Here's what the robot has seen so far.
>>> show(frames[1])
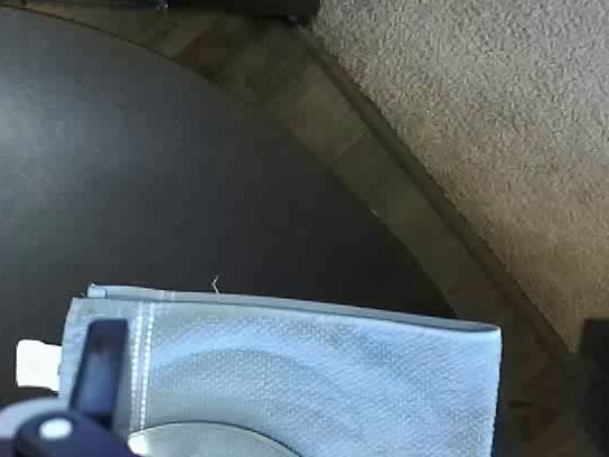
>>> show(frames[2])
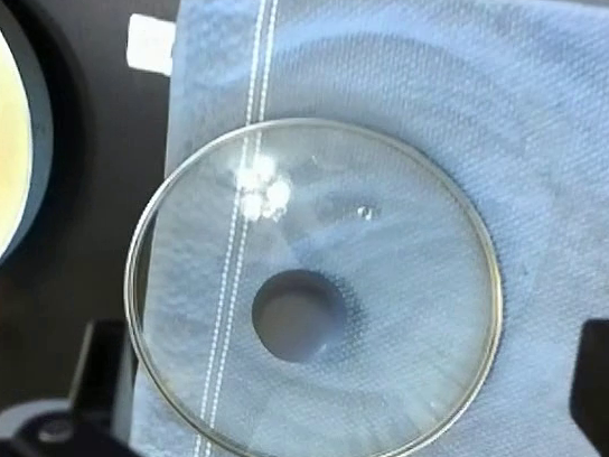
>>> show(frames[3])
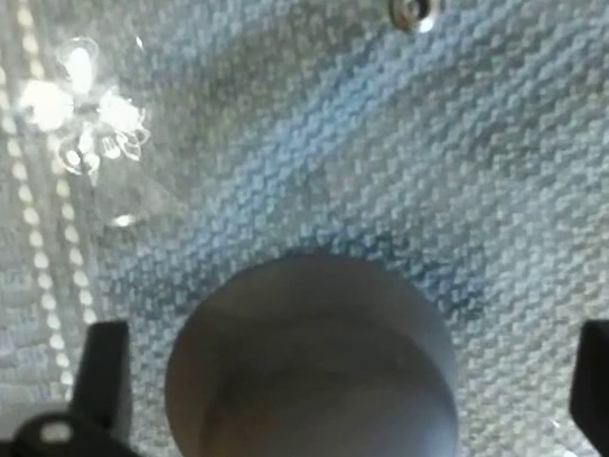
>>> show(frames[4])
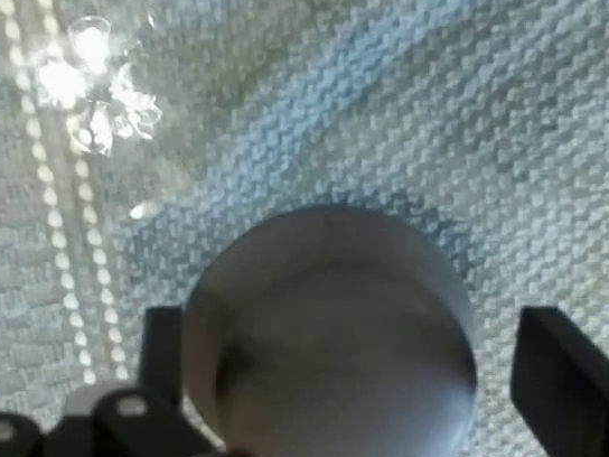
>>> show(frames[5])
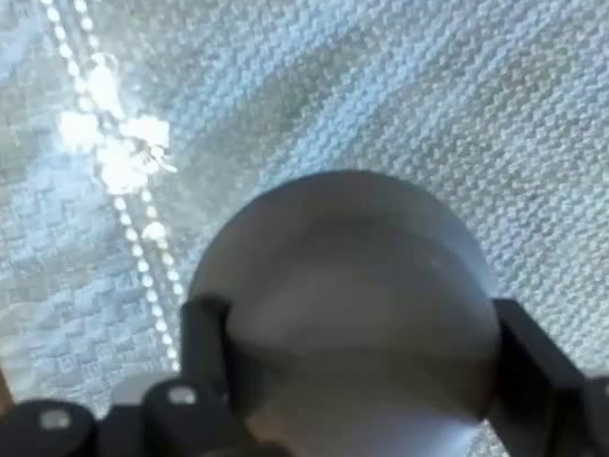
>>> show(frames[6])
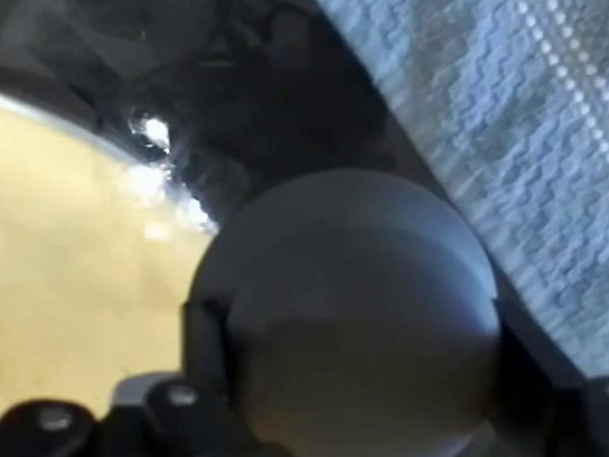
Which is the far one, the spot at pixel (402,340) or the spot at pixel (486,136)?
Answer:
The spot at pixel (486,136)
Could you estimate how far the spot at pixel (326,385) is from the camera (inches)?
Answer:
6 in
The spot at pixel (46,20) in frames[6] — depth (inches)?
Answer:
11 in
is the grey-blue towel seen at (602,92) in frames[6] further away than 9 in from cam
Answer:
Yes
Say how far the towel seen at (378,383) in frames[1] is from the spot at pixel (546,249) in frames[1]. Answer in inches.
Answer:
42 in
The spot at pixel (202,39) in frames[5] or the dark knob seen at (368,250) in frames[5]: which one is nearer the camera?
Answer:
The dark knob seen at (368,250) in frames[5]
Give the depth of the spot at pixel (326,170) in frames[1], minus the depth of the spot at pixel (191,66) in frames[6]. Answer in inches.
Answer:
14 in
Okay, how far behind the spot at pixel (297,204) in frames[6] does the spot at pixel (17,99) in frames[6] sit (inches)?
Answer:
4 in
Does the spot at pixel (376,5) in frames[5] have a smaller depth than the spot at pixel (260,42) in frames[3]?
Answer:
No
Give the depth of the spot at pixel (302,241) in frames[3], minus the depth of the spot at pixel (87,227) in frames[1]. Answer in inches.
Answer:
-16 in
